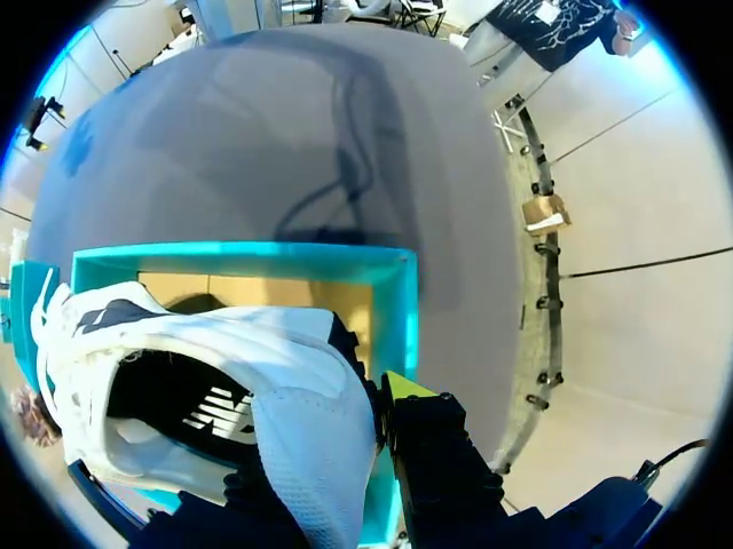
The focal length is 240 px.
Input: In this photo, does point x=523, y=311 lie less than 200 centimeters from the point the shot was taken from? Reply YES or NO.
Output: YES.
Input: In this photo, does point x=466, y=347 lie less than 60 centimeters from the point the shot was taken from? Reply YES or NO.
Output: YES.
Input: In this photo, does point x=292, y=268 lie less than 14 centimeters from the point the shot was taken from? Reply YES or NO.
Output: NO.
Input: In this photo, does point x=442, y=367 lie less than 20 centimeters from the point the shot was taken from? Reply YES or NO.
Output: NO.
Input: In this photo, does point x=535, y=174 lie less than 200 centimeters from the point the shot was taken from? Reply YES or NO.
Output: YES.
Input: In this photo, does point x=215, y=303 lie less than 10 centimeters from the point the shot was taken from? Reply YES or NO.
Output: NO.
